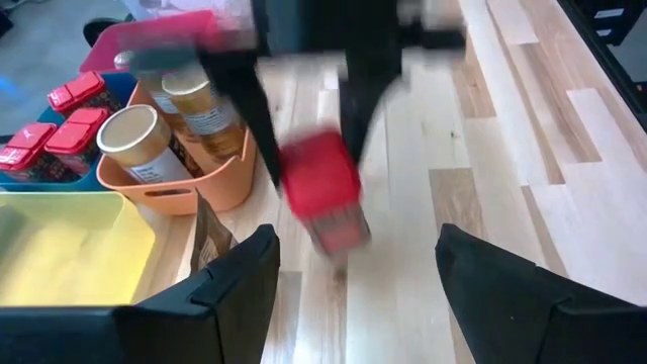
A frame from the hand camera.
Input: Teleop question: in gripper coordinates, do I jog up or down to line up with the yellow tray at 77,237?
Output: Down.
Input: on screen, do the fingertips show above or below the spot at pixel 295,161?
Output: Below.
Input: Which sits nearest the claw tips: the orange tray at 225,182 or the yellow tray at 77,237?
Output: The orange tray.
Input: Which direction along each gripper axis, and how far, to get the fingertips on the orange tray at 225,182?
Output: Left: 11.1 cm / down: 5.3 cm / forward: 20.9 cm.
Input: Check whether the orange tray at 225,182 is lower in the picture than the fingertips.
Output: No.
